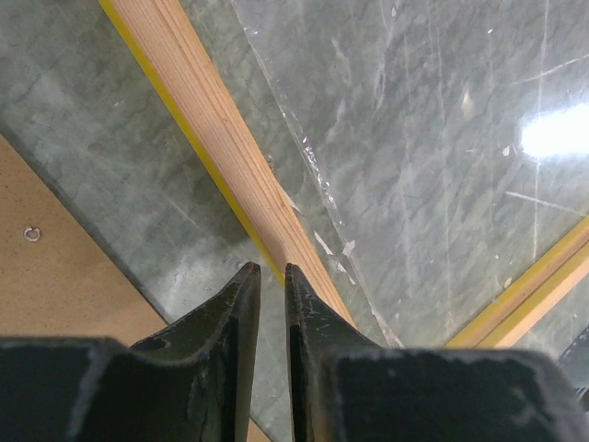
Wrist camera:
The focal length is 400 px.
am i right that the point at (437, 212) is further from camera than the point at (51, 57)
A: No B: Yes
B
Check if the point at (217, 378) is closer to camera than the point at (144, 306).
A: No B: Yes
B
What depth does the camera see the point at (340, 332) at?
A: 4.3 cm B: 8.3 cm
B
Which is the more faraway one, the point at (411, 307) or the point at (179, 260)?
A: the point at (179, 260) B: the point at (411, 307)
B
